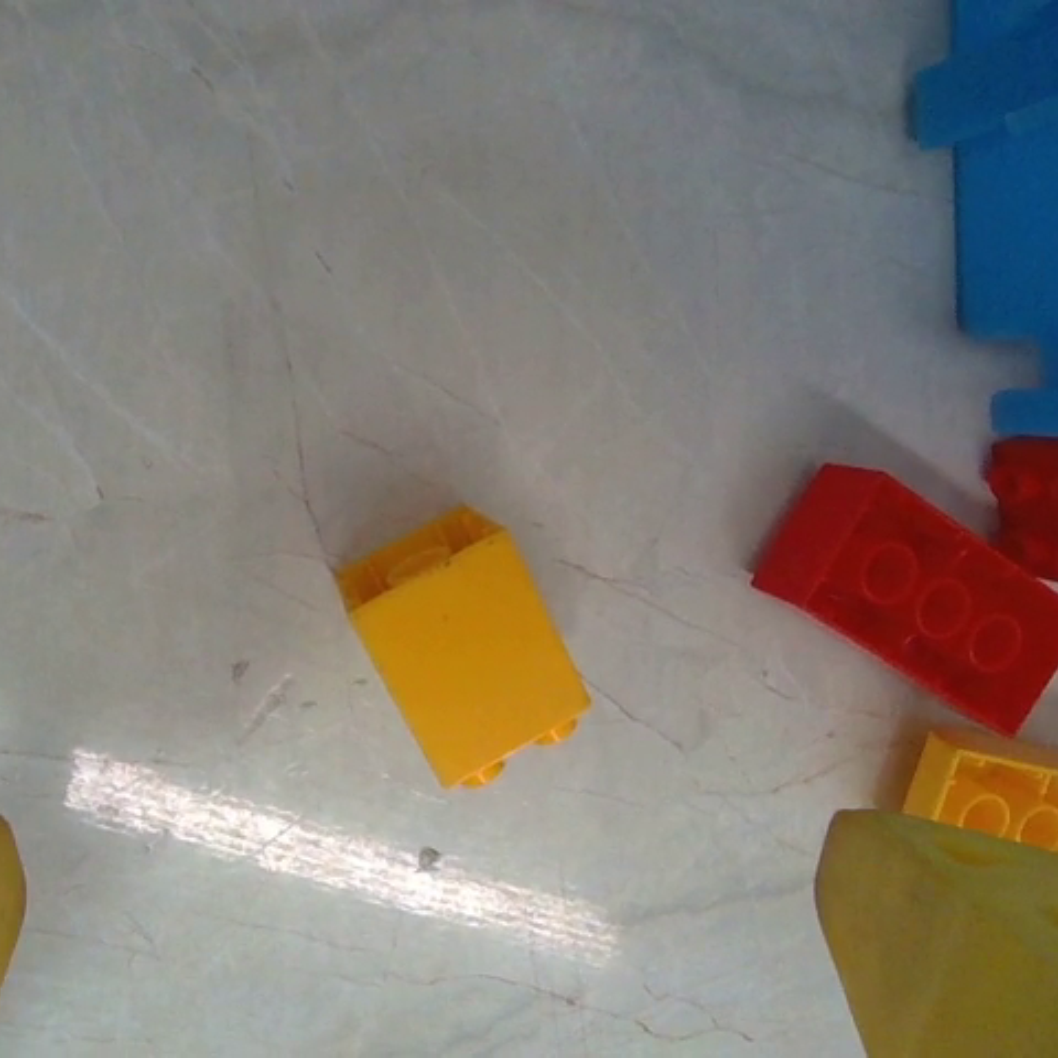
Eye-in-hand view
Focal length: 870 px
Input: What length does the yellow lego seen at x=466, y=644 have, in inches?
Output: 1.9
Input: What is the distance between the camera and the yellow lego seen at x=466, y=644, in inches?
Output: 6.0
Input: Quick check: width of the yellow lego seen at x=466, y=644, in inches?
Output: 1.2
